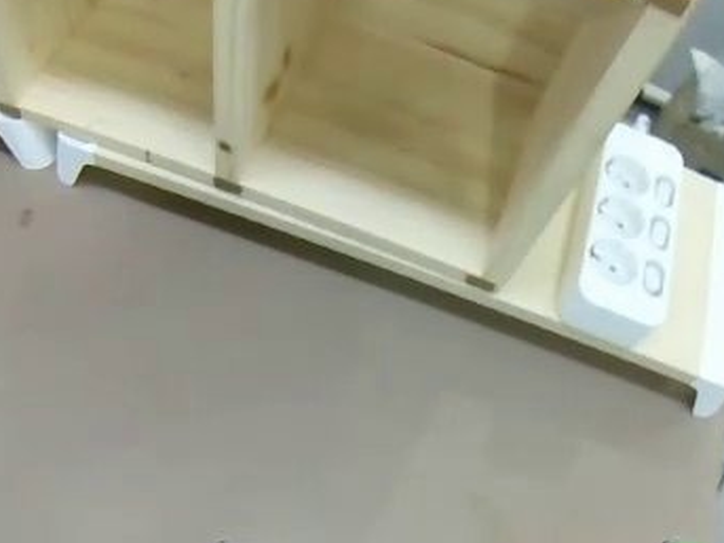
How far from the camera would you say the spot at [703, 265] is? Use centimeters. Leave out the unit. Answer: 58
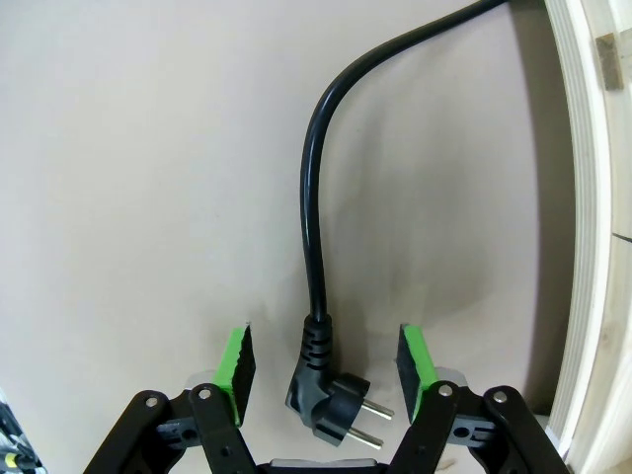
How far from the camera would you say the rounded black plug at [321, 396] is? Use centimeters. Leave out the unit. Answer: 15
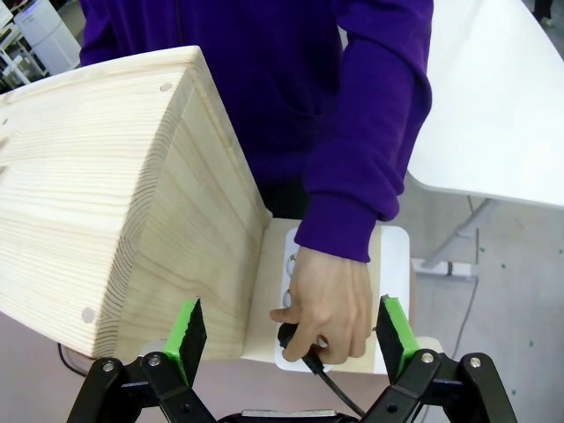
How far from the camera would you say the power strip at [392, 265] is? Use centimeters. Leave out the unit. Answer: 41
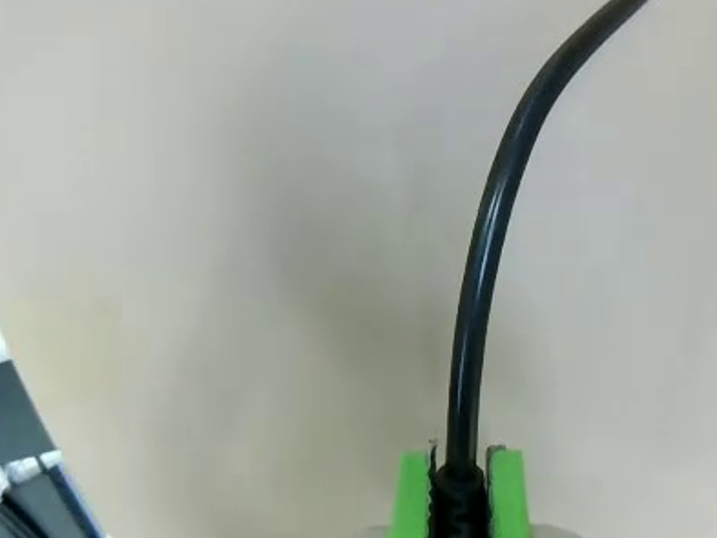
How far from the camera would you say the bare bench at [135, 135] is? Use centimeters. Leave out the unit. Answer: 21
